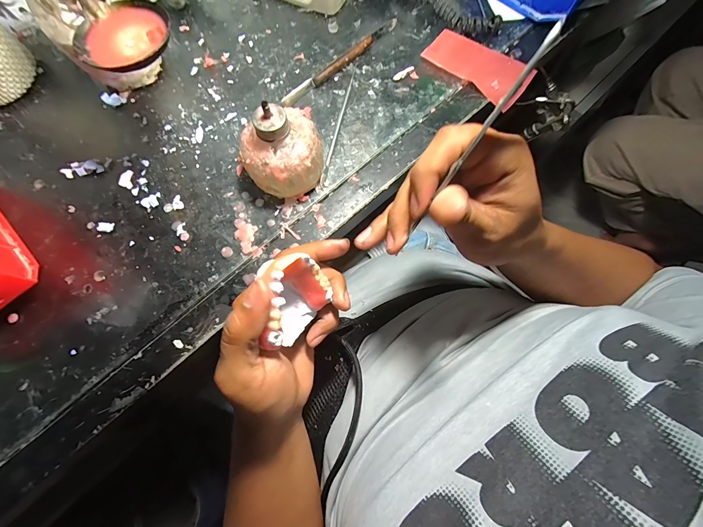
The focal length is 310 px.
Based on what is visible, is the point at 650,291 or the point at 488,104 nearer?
the point at 650,291

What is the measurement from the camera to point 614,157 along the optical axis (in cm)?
70.4

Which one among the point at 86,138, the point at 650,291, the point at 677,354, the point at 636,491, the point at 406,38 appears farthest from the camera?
the point at 406,38

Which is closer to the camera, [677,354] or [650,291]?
[677,354]

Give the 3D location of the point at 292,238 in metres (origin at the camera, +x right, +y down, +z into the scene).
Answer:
(-0.058, -0.024, 0.304)

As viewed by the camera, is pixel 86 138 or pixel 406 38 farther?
pixel 406 38

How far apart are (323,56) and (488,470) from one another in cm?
42.6

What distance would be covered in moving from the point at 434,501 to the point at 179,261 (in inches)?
11.27

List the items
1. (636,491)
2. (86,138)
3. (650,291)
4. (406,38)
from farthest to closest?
(406,38) → (86,138) → (650,291) → (636,491)

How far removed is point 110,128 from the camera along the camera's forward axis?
33.4 centimetres

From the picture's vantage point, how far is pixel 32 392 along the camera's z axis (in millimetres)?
265

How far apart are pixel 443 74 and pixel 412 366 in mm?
324

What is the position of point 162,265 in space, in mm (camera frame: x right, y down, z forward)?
(-183, 2, 296)

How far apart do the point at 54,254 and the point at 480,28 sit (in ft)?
1.688

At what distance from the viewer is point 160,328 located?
11.10 inches

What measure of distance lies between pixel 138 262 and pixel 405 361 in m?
0.271

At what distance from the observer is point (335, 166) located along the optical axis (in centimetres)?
32.3

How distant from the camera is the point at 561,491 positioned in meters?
0.168

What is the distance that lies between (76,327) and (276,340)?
221mm

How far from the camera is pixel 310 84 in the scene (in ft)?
1.109

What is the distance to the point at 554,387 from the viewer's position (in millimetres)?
208

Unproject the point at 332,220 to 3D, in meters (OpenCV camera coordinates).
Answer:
(-0.019, -0.043, 0.310)

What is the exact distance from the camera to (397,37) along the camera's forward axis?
0.367 metres
